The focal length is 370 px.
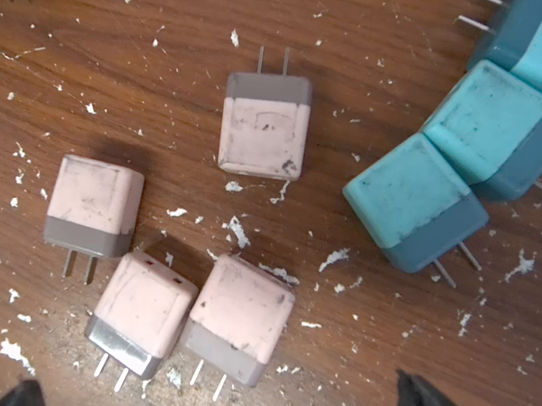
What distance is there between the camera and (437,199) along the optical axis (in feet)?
0.572

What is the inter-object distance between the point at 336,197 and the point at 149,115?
11.2 cm

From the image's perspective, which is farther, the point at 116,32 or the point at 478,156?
the point at 116,32

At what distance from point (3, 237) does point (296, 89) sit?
0.621 feet

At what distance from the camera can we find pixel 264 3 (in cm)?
20.8

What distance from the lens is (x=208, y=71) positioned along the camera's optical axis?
20.6cm

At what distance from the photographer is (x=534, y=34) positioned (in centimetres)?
17.8

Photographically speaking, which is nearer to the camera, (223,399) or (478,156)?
(478,156)

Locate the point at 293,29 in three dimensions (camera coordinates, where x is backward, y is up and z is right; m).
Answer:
(-0.207, 0.089, 0.011)

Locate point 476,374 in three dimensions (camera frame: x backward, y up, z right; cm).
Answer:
(-19.8, -7.6, 9.4)

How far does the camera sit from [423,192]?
0.573 feet

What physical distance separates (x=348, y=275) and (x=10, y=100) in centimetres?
22.2

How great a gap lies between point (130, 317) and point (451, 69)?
19.8 centimetres

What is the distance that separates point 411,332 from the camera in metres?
0.199

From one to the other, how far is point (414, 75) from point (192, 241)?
141 millimetres

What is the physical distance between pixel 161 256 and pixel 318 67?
5.10 inches

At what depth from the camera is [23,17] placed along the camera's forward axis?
20.9 centimetres

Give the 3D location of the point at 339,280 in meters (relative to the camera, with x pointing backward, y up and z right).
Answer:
(-0.200, -0.037, 0.033)

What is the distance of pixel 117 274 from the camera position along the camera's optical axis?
174 millimetres

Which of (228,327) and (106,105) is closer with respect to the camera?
(228,327)

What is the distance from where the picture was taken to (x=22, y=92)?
0.676 feet
